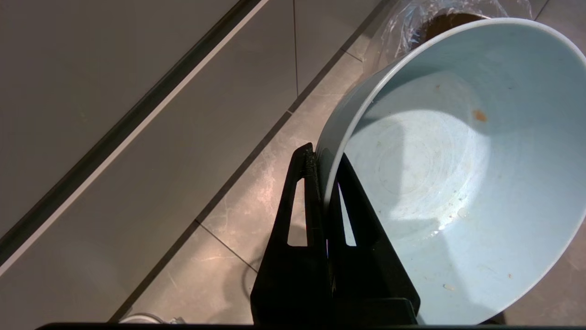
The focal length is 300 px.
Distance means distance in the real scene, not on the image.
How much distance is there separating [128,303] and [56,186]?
50.0 cm

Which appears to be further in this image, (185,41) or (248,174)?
(248,174)

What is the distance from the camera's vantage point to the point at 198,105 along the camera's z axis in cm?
39.1

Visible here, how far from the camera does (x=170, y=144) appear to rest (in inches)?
15.30

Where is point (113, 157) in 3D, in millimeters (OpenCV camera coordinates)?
(-190, -8, 316)

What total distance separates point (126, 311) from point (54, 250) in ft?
1.427

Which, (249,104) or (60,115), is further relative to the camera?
(249,104)

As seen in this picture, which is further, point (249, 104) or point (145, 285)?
point (145, 285)

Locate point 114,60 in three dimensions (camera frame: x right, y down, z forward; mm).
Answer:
(-150, -87, 251)

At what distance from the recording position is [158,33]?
273 millimetres

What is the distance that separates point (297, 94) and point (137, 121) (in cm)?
41.3

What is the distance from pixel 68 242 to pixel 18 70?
211mm

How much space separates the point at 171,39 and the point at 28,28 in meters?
0.116

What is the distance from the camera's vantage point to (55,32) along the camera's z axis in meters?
0.202

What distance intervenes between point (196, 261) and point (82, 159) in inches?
17.72

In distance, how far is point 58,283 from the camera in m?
0.357

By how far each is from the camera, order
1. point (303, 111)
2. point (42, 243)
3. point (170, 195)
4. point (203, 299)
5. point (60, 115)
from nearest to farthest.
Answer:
1. point (60, 115)
2. point (42, 243)
3. point (170, 195)
4. point (203, 299)
5. point (303, 111)

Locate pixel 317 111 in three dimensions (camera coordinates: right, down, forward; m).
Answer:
(0.062, -0.138, 0.787)

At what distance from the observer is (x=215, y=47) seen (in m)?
0.358

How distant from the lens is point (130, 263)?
0.481 m

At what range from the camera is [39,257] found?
0.308 m

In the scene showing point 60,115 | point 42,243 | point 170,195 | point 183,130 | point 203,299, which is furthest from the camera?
point 203,299

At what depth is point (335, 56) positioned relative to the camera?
828 mm
